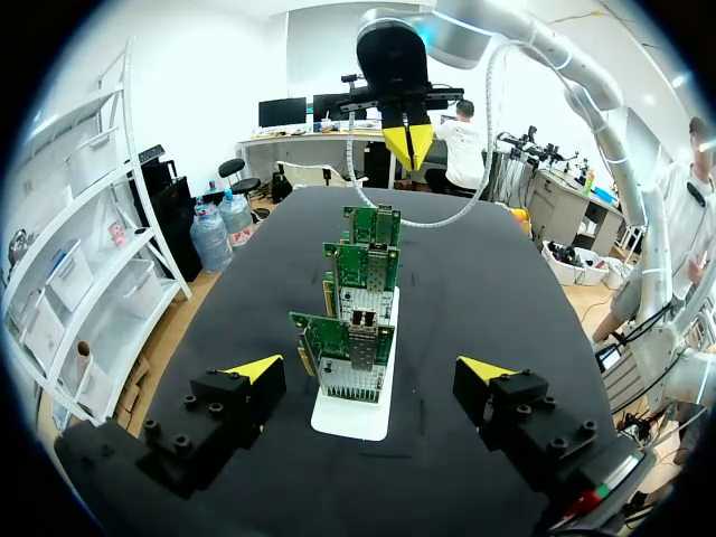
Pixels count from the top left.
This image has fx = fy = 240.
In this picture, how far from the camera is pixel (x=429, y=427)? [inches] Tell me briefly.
The distance between the lens and pixel (x=429, y=427) is 8.2 inches.
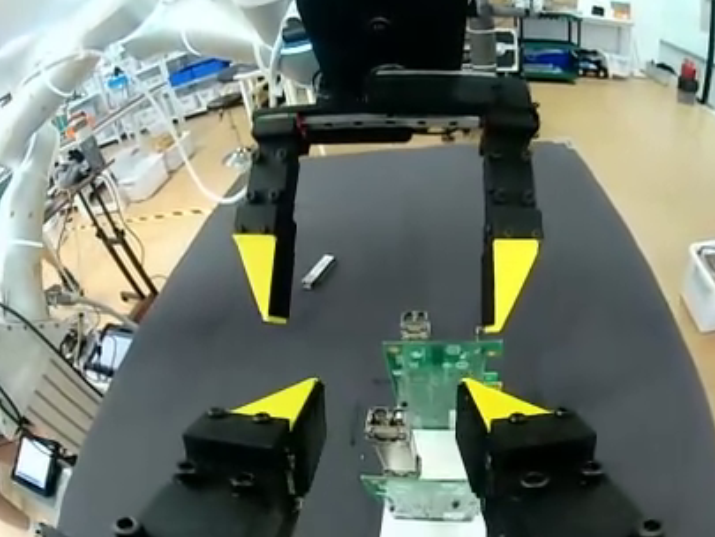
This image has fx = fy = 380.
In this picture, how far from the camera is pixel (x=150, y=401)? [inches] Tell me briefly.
The distance between the lens and pixel (x=150, y=401) is 14.7 inches.
